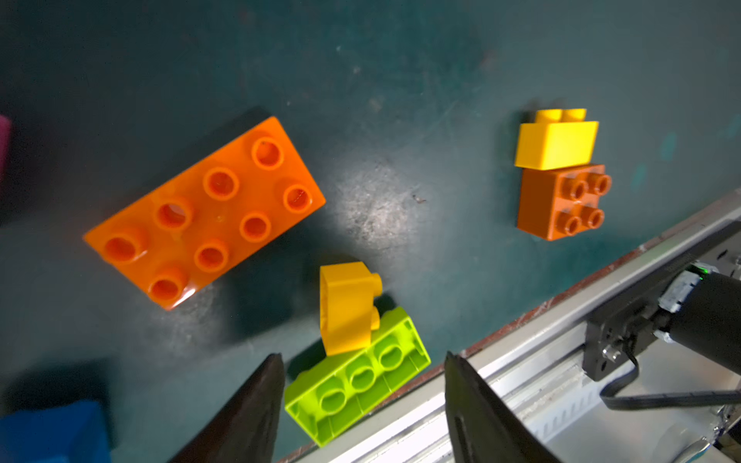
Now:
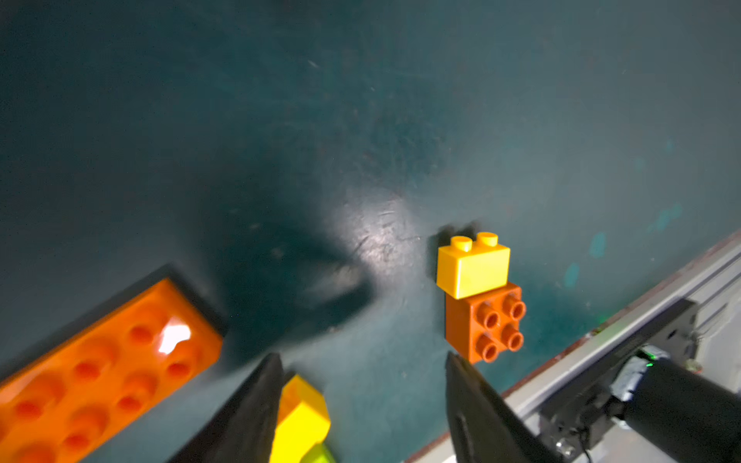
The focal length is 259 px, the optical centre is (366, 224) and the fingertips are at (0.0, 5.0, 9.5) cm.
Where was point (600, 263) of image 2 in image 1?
[665, 171]
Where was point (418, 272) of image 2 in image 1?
[496, 152]
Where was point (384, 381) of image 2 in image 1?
[459, 262]
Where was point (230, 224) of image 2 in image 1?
[334, 62]
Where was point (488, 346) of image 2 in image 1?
[571, 220]
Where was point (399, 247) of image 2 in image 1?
[479, 124]
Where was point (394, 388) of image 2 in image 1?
[466, 271]
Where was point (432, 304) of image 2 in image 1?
[507, 187]
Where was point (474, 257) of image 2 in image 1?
[564, 126]
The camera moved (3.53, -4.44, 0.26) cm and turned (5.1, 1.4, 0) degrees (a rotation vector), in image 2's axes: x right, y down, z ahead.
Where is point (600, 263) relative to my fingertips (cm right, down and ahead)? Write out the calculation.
Same point in image 1: (665, 171)
Lens distortion: small, but non-square pixels can throw off triangulation
Depth ≈ 18.0 cm
Right of the camera ≈ 16.3 cm
Down from the camera ≈ 2.5 cm
Offset = (right, down, depth) − fingertips = (16.3, 2.5, 18.0) − (0.0, 5.0, 9.5) = (16.3, -2.5, 8.5) cm
Between the fingers? no
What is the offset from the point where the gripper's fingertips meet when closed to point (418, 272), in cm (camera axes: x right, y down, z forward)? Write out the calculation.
Same point in image 1: (496, 152)
Lens distortion: small
Without the rotation = (496, 152) rotated by (-5.1, -1.4, 0) degrees = (486, 177)
Disparity in y = 177 − 272 = -95 px
Pixels from centre = 177 − 224 = -47 px
Depth = (focal length × move down − pixels from centre × move ahead) ÷ disparity = (259 × (-4.44) − (-47) × 0.26) ÷ (-95) = (-1149.96 − (-12.22)) ÷ (-95) = -1137.74 ÷ (-95) = 12.0 cm
Right of the camera = (x − centre x) × depth ÷ focal length = (418 − 366) × 12.0 ÷ 259 = 2.4 cm
Down from the camera = (y − centre y) × depth ÷ focal length = (272 − 224) × 12.0 ÷ 259 = 2.2 cm
Offset = (right, down, depth) − fingertips = (2.4, 2.2, 12.0) − (0.0, 5.0, 9.5) = (2.4, -2.8, 2.5) cm
Between the fingers? no
